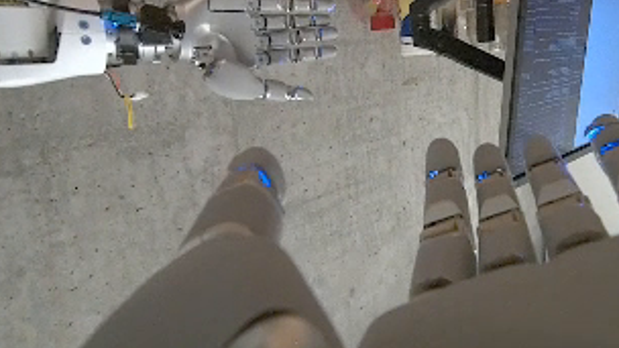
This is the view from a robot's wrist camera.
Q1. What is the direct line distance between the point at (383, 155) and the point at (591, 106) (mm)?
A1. Roughly 668 mm.

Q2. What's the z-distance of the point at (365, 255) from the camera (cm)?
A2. It's roughly 145.1 cm from the lens.

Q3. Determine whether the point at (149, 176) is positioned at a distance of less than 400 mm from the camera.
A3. No.

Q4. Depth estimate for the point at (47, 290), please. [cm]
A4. Maybe 92.1 cm.

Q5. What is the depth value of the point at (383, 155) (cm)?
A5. The depth is 146.5 cm.

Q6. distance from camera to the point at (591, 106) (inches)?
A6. The point at (591, 106) sits about 37.0 in away.

